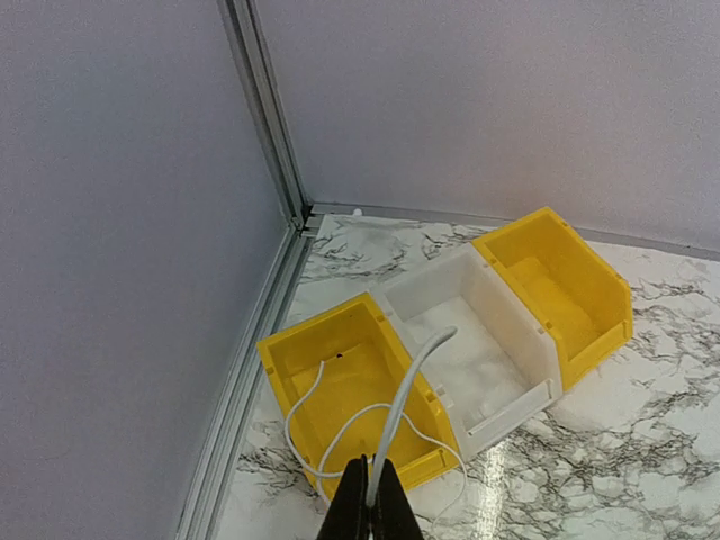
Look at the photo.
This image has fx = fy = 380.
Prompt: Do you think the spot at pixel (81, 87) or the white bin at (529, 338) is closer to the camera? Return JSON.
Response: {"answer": "spot at pixel (81, 87)"}

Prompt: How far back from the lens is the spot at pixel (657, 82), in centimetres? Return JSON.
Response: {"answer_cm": 30.1}

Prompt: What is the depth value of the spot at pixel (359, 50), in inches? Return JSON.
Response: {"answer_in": 14.8}

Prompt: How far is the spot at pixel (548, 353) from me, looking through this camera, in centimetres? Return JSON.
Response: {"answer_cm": 31.5}

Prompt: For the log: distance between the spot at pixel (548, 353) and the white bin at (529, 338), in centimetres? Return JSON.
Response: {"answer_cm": 2.7}

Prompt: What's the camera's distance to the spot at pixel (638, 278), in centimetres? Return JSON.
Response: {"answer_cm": 42.9}

